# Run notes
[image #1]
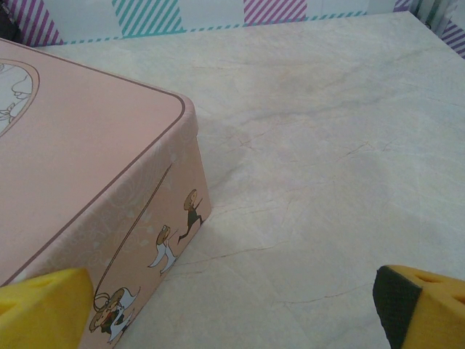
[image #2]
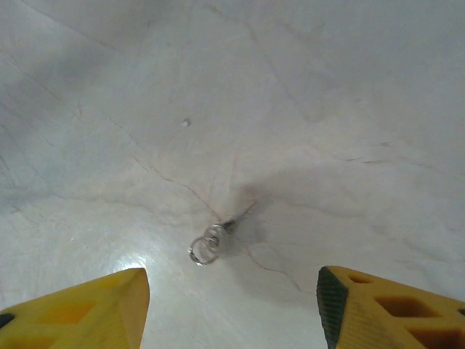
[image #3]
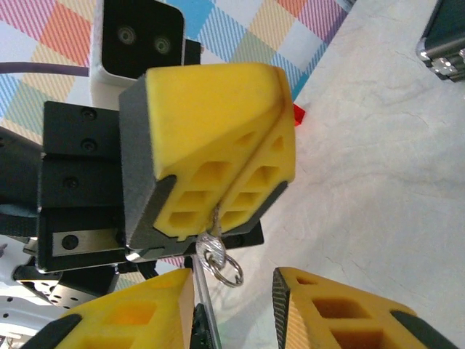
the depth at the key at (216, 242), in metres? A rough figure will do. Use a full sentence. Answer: In this image, the depth of the key at (216, 242) is roughly 0.10 meters.
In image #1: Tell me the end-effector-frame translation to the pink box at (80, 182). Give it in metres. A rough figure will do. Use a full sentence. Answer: The arm brings its fingertips to the pink box at (80, 182) by translating the gripper 0.06 meters left, 0.02 meters up and 0.03 meters forward.
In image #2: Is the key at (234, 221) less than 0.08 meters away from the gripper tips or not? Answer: yes
